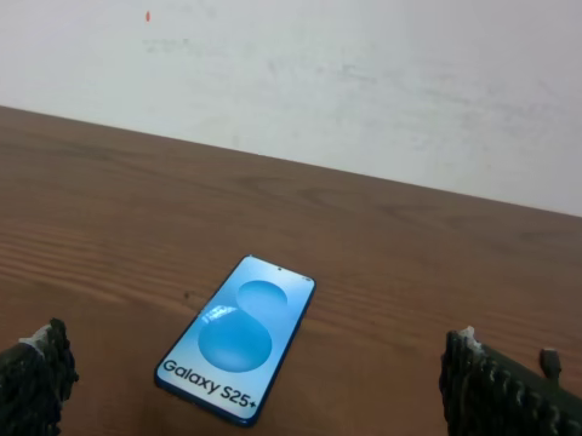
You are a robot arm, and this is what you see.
the phone_width (mm): 72
